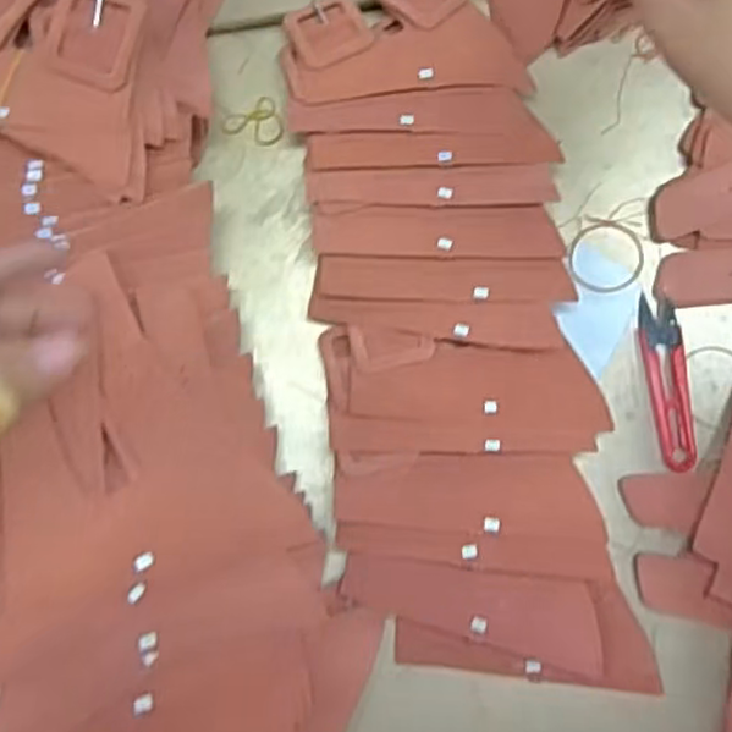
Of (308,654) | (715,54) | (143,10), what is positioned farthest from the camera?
(308,654)

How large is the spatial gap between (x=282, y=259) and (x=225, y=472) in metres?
0.133

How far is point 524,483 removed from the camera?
1.544 ft

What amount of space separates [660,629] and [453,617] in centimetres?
11.6

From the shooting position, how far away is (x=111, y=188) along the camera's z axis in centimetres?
44.1

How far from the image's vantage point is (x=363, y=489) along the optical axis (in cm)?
47.7

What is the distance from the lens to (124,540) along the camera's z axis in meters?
0.430

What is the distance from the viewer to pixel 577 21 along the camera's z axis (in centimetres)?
48.9

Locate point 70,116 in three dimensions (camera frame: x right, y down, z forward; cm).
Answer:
(-15.8, -13.3, 43.0)

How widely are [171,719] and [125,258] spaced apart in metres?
0.230

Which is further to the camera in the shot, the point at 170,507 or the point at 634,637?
the point at 634,637

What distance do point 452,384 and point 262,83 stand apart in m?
0.224

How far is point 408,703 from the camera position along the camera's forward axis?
0.487 m

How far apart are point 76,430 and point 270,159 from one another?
0.198 metres

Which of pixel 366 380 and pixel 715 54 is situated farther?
pixel 366 380

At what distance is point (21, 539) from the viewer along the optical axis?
0.424 metres

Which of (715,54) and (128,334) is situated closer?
(715,54)

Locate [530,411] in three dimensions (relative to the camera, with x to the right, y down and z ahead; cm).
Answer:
(9.2, 2.3, 47.3)

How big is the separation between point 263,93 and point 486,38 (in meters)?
0.146

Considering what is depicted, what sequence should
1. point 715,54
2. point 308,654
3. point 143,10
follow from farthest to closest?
point 308,654
point 143,10
point 715,54

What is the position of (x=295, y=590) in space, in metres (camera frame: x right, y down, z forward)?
(-0.037, 0.113, 0.456)

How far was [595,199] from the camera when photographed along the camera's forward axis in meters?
0.506

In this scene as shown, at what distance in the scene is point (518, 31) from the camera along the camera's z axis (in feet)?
1.670
